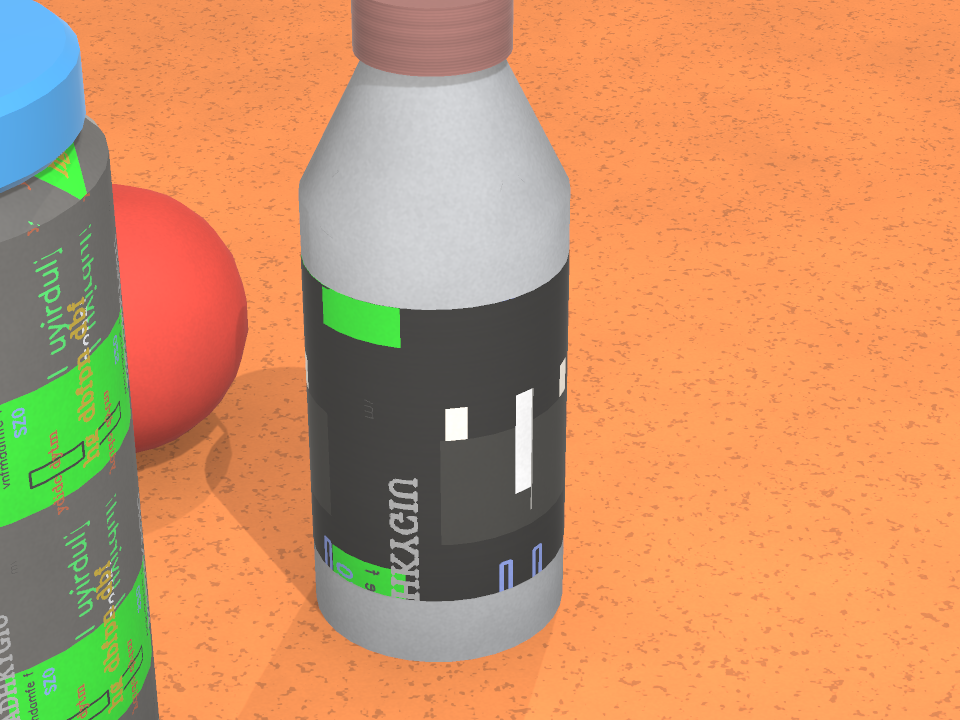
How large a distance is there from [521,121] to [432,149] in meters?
0.020

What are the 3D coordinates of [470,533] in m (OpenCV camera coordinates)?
(-0.002, 0.034, 0.441)

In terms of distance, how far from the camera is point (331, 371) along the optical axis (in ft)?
1.421

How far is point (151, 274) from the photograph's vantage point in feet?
1.621

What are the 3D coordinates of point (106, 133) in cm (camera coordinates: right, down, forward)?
(-11.5, -7.0, 69.3)

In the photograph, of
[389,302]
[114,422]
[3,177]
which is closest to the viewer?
[3,177]

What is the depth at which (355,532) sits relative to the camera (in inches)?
17.59

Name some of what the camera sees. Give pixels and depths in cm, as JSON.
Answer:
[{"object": "bottle", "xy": [436, 340], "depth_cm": 42.0}]

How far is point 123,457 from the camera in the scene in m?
0.383

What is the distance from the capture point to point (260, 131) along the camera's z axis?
2.277ft

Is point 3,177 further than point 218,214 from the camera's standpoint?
No

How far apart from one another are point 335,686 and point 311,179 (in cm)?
10.2

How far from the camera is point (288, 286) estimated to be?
602 millimetres

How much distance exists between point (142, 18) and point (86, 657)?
0.435m

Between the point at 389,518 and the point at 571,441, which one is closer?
the point at 389,518

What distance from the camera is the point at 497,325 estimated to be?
0.421 metres

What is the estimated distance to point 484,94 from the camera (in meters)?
0.412

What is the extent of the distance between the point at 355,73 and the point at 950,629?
6.65 inches
